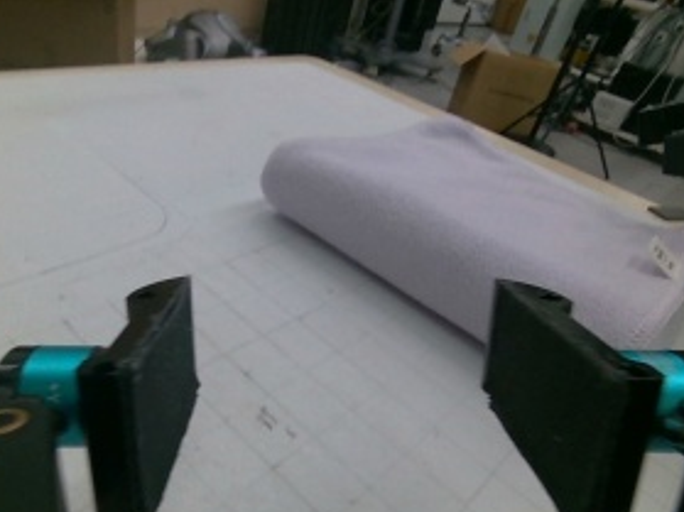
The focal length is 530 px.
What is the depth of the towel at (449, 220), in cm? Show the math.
True size ~ 18.8 cm
Opposite edges: (279, 146), (672, 318)
Size in the image = sqrt((672 - 279)**2 + (318 - 146)**2) = 429 px
Depth = focal length * true size / size in the image = 530 * 18.8 / 429 = 23.2 cm
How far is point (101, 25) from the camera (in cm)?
199.6
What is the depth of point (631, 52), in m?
2.895
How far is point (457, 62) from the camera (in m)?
2.547
